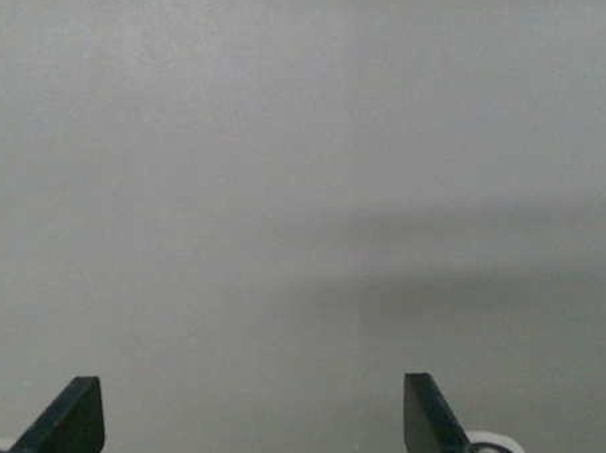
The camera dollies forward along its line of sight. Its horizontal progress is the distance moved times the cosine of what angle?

76 degrees.

